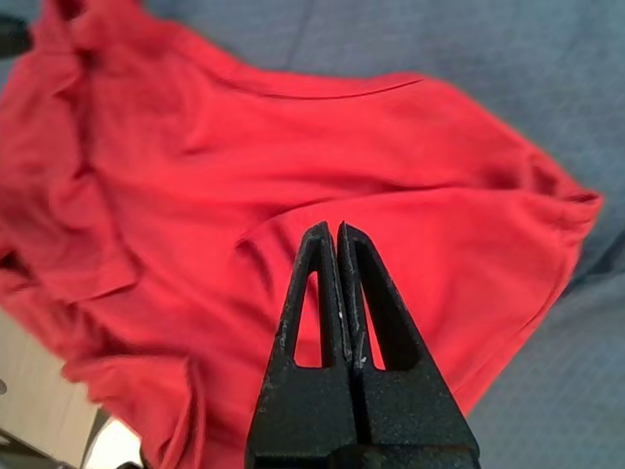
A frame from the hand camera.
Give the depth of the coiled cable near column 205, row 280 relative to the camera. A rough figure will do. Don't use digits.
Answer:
Not visible
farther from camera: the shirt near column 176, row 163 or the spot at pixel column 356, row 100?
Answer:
The shirt near column 176, row 163
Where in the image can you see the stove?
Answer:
Not visible
